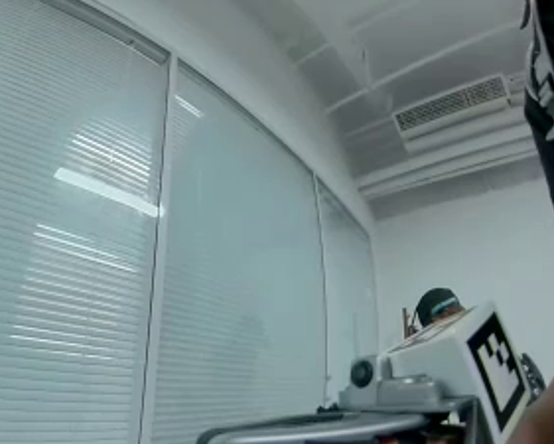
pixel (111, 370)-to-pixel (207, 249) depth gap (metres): 0.421
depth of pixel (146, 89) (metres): 1.008
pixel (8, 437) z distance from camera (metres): 0.307
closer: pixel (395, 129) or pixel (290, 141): pixel (290, 141)
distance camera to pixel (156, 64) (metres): 1.117
